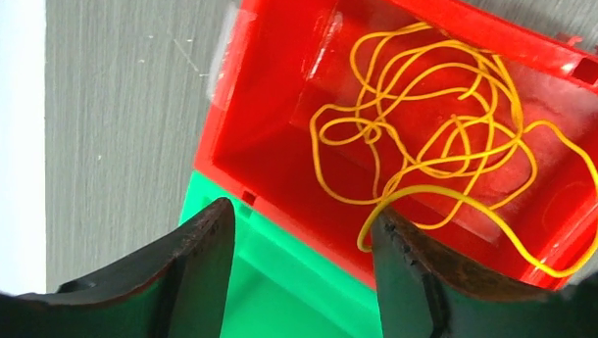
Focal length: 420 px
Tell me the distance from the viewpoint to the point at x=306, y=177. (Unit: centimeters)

I'd say 22.6 centimeters.

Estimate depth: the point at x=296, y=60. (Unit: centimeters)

Estimated at 22.7 centimeters.

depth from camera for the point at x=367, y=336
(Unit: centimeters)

Its depth is about 30.2 centimeters.

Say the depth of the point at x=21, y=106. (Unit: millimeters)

Its depth is about 383 millimeters.

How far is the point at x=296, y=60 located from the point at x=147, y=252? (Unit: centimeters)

Looks like 15.5 centimeters.

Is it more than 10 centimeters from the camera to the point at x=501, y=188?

yes

